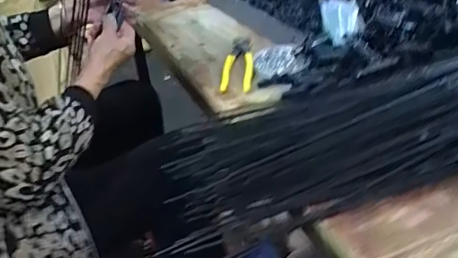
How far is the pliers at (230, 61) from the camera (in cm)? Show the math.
Opposite edges: (249, 39), (242, 90)
Physical size across the line of sight ≈ 8.1 cm
Apparent size = √((249 - 242)² + (90 - 39)²) = 51 px
Focal length ≈ 460 px
Distance = focal length · physical size / apparent size = 460 · 8.1 / 51 = 73.1 cm
